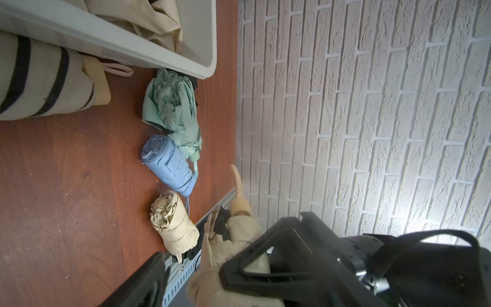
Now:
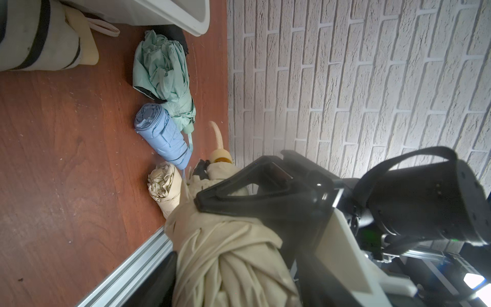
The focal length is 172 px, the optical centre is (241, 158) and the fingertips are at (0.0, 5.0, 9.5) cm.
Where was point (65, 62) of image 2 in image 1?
[79, 106]
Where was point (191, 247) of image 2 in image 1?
out of view
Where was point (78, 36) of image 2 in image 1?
[92, 82]
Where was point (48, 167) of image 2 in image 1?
[53, 203]
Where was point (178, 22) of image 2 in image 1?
[185, 71]
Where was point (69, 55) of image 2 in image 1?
[82, 99]
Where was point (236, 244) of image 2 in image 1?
out of view
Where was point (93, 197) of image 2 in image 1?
[94, 229]
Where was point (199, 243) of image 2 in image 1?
out of view
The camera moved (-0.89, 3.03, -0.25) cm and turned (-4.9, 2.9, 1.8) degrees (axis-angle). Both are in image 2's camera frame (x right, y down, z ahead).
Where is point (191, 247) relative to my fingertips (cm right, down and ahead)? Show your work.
Same point in image 1: out of view, so can't triangulate
Depth by eye ≈ 8.5 cm
Right of the camera ≈ -2.5 cm
Down from the camera ≈ 4.1 cm
From the fingertips = (right, down, depth) - fingertips = (-2.5, 4.1, 8.5) - (0.0, 5.0, 9.5) = (-2.5, -0.9, -1.0) cm
Between the fingers? maybe
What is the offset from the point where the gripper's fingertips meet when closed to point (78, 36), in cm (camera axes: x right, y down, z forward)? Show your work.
Same point in image 1: (92, 82)
Lens distortion: small, but non-square pixels can throw off triangulation
Depth by eye ≈ 18.8 cm
Right of the camera ≈ -17.9 cm
Down from the camera ≈ -12.5 cm
From the fingertips = (right, down, depth) - fingertips = (-17.9, -12.5, 18.8) - (0.0, 5.0, 9.5) = (-17.9, -17.5, 9.3) cm
Between the fingers? no
